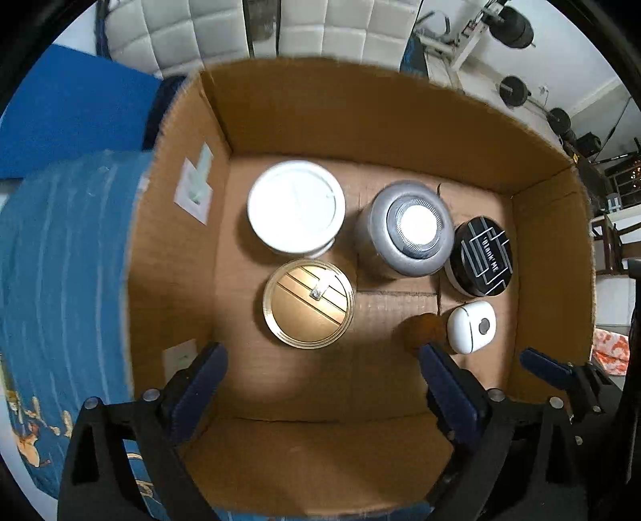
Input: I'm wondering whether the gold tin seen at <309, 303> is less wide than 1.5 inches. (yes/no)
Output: no
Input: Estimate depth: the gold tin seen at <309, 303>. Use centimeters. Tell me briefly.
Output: The depth of the gold tin seen at <309, 303> is 16.6 centimeters.
